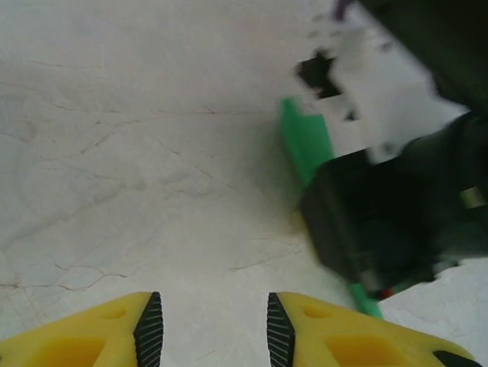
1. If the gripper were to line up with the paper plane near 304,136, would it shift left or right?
Right, that's it.
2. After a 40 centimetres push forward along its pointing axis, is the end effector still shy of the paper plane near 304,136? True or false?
false
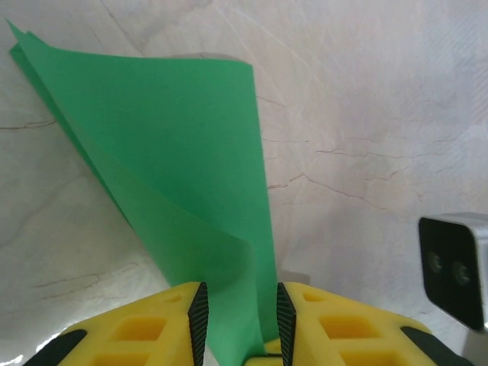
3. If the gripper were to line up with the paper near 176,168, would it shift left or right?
Left, that's it.
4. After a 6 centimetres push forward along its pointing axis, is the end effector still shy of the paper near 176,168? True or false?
false
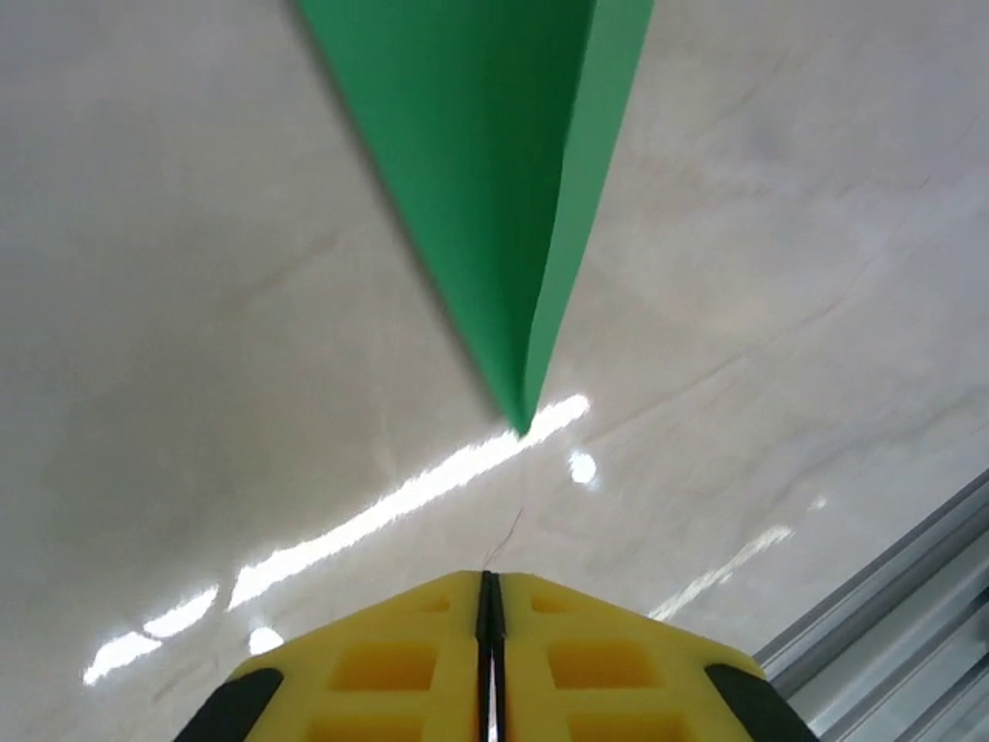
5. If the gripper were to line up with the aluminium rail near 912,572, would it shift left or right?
Right, that's it.
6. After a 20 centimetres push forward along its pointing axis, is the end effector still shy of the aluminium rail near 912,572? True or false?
false
